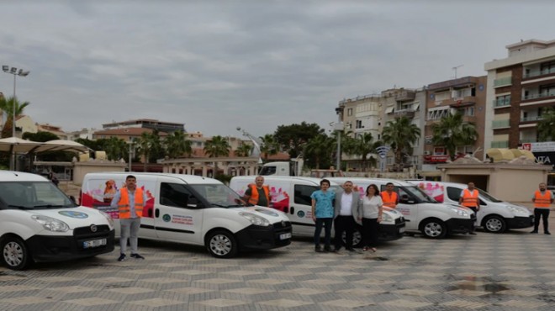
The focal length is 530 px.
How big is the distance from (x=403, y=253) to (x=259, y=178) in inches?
152

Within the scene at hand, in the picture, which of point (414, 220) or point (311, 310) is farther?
point (414, 220)

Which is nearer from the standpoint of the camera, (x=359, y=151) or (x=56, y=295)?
(x=56, y=295)

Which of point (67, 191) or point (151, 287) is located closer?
point (151, 287)

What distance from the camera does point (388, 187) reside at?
1411 cm

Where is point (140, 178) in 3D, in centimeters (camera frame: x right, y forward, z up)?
(-300, 1158, -51)

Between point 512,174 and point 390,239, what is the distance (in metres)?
21.8

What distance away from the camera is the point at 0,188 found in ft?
29.9

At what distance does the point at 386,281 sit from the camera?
868cm

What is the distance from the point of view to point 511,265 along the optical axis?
10695 millimetres

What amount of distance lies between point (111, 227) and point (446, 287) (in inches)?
229

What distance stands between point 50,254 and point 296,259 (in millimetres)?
4651

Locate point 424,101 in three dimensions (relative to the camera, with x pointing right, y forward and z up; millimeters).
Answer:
(19465, 70062, 7195)

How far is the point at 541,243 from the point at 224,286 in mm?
10739

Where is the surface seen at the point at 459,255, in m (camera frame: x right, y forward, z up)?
(4.10, 11.88, -2.26)

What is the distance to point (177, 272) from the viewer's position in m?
8.92

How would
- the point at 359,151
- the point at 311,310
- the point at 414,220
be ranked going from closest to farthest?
the point at 311,310 → the point at 414,220 → the point at 359,151

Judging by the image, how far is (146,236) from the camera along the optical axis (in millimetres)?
11430

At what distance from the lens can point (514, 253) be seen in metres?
12.6

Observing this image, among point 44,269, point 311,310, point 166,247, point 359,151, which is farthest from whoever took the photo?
point 359,151

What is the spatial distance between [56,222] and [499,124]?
58396 millimetres

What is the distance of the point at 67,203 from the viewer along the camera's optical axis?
9.68m

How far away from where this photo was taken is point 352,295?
7.54 meters
